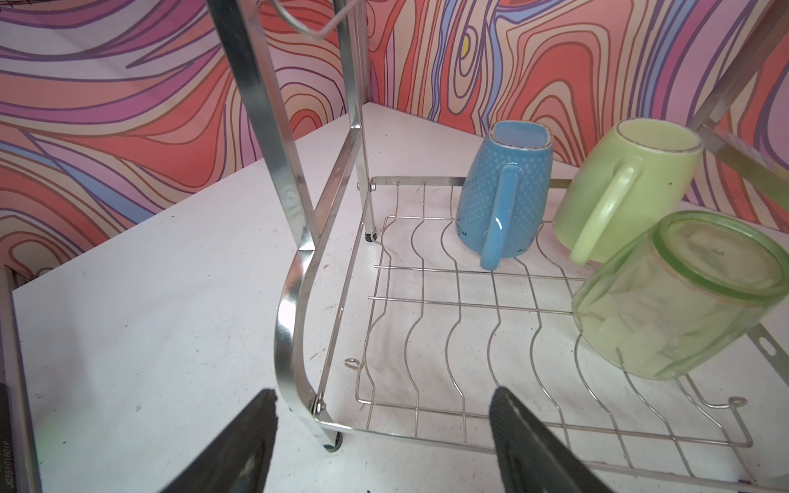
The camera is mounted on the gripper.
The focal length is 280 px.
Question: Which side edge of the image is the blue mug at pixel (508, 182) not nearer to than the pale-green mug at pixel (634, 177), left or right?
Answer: right

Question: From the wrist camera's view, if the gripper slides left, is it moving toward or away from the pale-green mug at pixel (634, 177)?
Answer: away from

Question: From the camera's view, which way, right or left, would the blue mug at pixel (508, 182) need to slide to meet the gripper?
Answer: left

